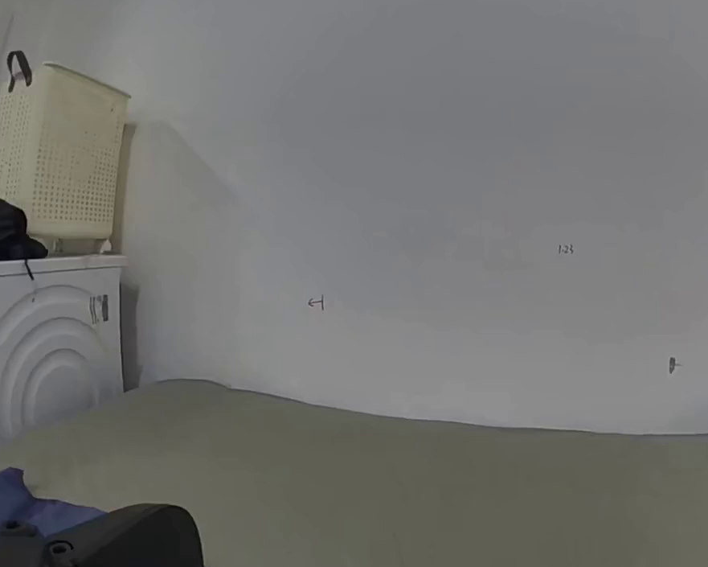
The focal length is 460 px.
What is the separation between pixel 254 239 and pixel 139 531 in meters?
1.244

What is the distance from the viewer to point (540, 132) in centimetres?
106.4

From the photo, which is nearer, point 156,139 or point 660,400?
point 660,400

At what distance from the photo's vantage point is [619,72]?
99.7 centimetres

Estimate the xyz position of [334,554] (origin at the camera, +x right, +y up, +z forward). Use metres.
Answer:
(-0.042, -0.357, 0.542)

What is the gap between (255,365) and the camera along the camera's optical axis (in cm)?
129.3

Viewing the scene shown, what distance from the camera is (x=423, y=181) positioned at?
1149 mm

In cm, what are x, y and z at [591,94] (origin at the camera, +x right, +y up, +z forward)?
(60.1, 51.4, 102.1)

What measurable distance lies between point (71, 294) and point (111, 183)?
1.300ft

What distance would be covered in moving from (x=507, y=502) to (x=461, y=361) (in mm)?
493

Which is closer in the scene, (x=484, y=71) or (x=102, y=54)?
(x=484, y=71)

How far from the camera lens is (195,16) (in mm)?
1322

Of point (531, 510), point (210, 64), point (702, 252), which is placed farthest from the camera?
point (210, 64)

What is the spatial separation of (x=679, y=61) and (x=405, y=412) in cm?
125.9

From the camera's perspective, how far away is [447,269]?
3.745 feet

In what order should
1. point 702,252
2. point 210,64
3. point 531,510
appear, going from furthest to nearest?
point 210,64
point 702,252
point 531,510

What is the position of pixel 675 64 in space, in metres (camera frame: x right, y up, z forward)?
(0.850, 0.636, 0.949)

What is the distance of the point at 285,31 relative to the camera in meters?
1.237

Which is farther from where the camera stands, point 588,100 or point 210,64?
point 210,64

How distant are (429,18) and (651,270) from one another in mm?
921

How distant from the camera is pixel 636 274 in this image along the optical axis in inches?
39.86

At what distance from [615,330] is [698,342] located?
0.837 ft

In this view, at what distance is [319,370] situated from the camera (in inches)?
48.88
